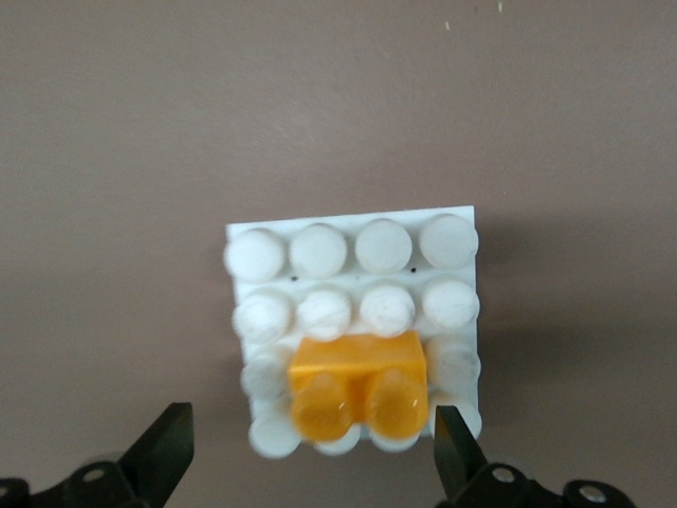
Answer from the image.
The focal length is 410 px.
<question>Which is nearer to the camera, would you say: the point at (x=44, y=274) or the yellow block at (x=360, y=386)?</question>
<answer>yellow block at (x=360, y=386)</answer>
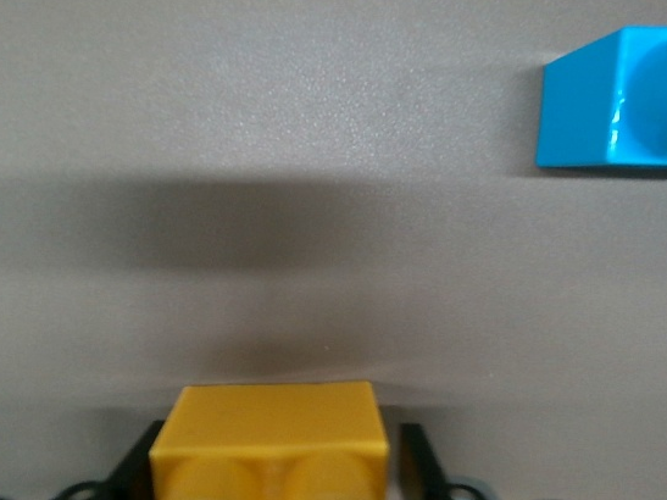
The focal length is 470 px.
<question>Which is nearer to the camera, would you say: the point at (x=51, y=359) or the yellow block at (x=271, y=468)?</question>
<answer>yellow block at (x=271, y=468)</answer>
